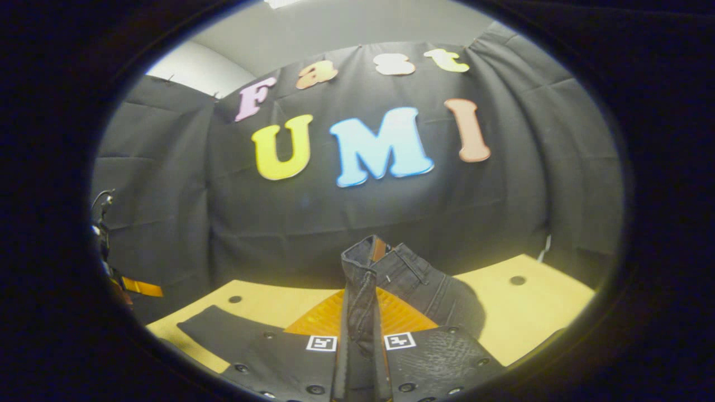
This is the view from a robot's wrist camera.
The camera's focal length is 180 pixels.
1. Need depth of the point at x=480, y=152 from the camera. I need it in mm.
596
2. Pick the nearer of the point at x=261, y=235 and the point at x=474, y=123.
point at x=474, y=123
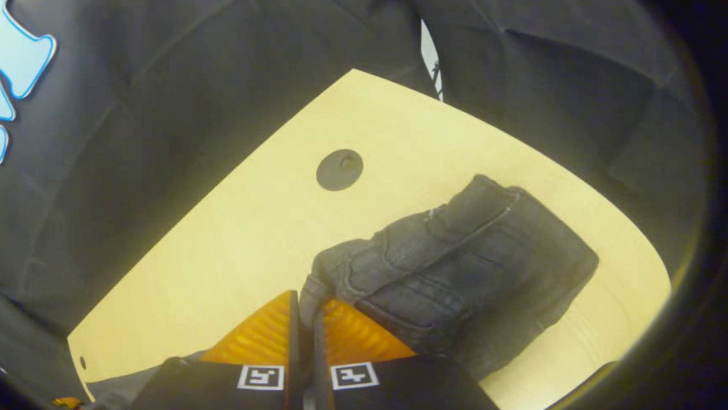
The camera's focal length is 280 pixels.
3. Need depth of the waist near x=437, y=265 from the camera. I need it in mm.
142
4. Pick the nearer of the point at x=416, y=272 and the point at x=277, y=150.
point at x=416, y=272
